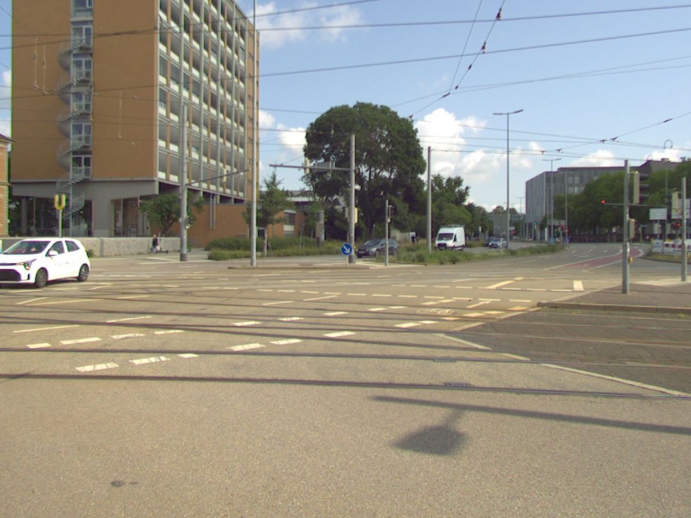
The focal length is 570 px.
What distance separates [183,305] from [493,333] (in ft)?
22.6

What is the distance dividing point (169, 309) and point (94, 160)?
56320mm

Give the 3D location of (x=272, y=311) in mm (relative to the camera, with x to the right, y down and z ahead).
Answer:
(-1535, 1061, 11927)

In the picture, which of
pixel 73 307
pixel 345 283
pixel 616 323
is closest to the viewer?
pixel 616 323

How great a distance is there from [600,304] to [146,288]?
12517 millimetres

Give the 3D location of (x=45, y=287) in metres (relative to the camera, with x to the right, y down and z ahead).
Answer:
(-9.05, 0.86, 16.75)

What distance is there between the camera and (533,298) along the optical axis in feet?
48.2

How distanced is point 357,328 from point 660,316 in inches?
251

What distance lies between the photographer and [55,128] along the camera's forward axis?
62.1 meters

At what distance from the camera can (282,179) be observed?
1809 inches

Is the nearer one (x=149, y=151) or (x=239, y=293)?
(x=239, y=293)

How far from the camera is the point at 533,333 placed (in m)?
9.54

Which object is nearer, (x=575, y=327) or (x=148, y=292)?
(x=575, y=327)

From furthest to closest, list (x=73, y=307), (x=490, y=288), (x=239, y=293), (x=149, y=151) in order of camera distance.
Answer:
(x=149, y=151)
(x=490, y=288)
(x=239, y=293)
(x=73, y=307)

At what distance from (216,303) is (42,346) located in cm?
550

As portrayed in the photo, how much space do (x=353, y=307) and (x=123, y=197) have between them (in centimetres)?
5549

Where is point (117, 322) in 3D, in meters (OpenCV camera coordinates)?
(-4.14, 1.12, 10.24)

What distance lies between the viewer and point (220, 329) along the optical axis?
9.56 metres

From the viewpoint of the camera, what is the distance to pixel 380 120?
253 feet

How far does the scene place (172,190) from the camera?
6831cm

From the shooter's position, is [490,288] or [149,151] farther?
[149,151]

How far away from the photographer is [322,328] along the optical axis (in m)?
9.94

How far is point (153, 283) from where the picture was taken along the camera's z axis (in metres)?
19.0
